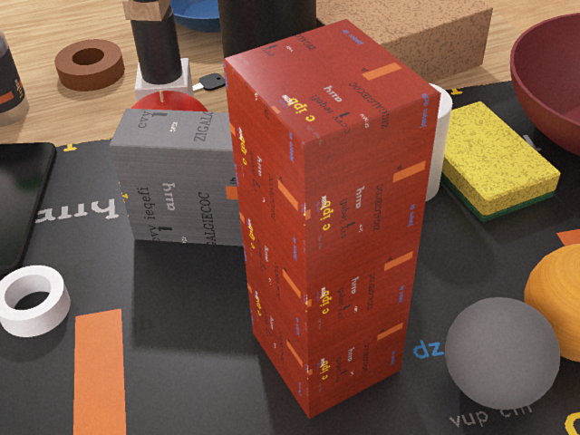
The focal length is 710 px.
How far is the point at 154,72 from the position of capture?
0.610 metres

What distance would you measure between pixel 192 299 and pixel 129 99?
10.40 inches

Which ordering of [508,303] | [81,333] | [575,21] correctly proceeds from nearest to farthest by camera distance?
[508,303] → [81,333] → [575,21]

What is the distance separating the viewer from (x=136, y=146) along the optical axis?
0.482 meters

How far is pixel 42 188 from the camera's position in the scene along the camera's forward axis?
585 mm

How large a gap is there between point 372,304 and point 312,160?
0.416ft

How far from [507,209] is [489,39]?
0.265 meters

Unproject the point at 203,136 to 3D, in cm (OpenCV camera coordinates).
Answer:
(-5.9, -5.6, 48.6)

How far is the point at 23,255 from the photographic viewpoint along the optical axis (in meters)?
0.537

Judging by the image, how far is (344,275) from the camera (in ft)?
1.171

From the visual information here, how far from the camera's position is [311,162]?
0.292 m

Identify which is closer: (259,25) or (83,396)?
(83,396)

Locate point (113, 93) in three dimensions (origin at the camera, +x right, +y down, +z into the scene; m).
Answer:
(-0.173, -0.121, 0.694)

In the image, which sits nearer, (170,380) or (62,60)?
(170,380)

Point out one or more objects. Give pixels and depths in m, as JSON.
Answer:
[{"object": "ball", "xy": [502, 353], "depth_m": 0.397}, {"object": "cylinder", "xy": [158, 49], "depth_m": 0.594}, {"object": "block", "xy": [145, 10], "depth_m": 0.574}]

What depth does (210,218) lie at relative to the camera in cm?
52.4

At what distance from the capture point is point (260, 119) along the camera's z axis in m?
0.316

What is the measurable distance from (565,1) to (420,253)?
192.2 centimetres
